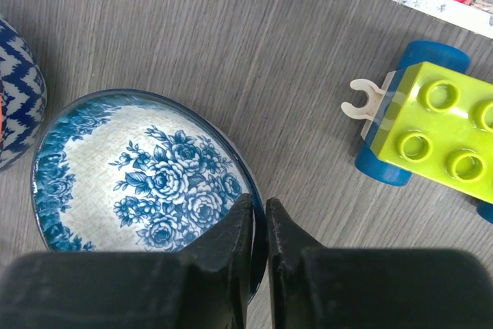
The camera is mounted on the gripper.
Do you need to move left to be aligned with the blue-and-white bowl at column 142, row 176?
yes
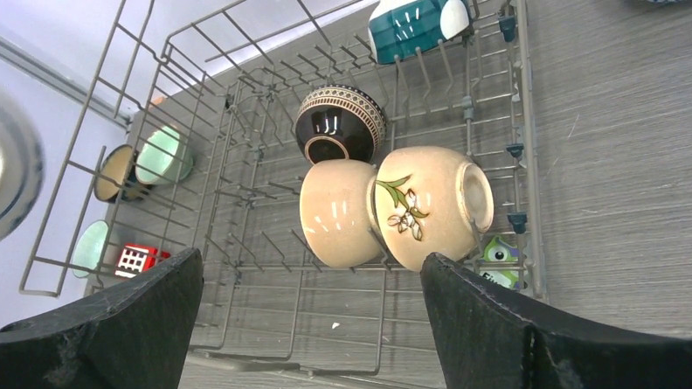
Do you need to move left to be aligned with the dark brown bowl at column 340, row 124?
no
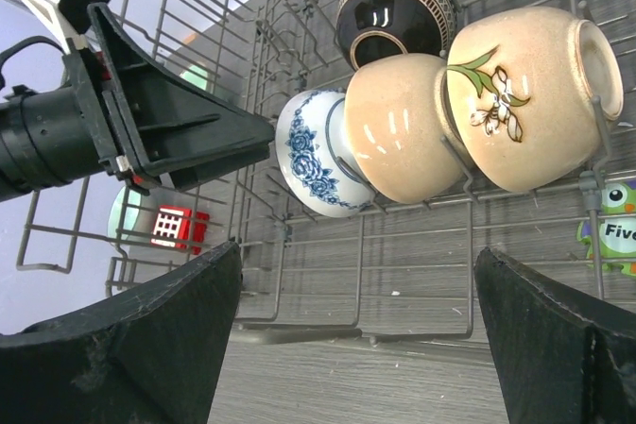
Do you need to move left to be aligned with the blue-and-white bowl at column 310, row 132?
yes
